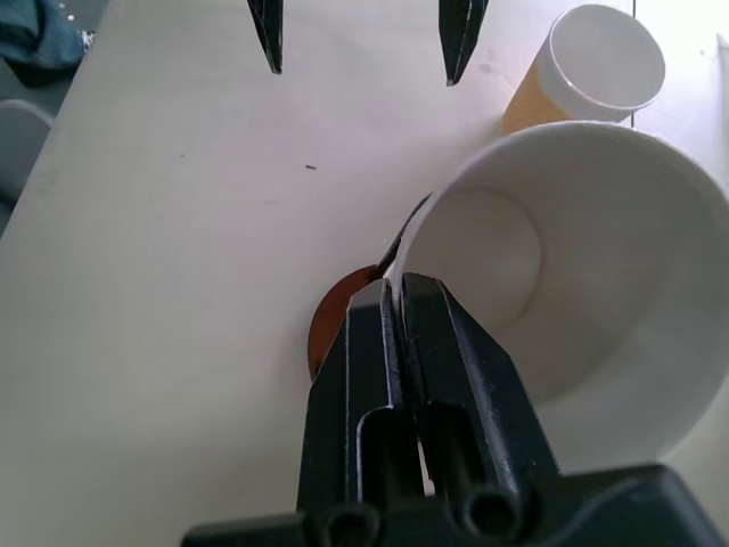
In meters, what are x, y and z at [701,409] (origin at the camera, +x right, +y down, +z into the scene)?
(0.081, 0.032, 0.105)

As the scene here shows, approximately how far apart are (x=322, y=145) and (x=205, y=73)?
0.087 m

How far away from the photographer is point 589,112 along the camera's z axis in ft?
0.835

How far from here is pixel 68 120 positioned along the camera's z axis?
25.7 cm

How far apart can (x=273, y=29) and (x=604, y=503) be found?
179mm

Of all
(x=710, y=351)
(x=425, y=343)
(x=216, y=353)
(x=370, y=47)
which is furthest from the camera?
(x=370, y=47)

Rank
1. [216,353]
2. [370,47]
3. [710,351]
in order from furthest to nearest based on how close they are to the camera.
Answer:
[370,47] → [216,353] → [710,351]

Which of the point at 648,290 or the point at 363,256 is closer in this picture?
the point at 648,290

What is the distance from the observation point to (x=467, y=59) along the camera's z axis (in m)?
0.184

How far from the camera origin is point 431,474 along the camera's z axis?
0.199 ft

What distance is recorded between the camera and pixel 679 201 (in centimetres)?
10.2

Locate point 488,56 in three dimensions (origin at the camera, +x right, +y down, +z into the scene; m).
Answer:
(0.100, -0.168, 0.346)

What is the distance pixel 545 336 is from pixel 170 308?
18.6 centimetres

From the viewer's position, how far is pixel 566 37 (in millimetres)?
258

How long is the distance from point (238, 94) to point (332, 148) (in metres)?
0.069

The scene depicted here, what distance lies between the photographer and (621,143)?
0.091 metres

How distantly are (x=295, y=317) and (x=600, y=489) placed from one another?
21.5cm

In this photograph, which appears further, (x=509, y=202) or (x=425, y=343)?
(x=509, y=202)

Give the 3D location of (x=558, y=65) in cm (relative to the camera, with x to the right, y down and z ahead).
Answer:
(11.9, -12.3, 26.5)

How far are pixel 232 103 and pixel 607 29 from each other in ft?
0.747

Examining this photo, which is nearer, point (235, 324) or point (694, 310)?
point (694, 310)

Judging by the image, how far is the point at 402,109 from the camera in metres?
0.314

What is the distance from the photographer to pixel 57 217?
0.788 ft
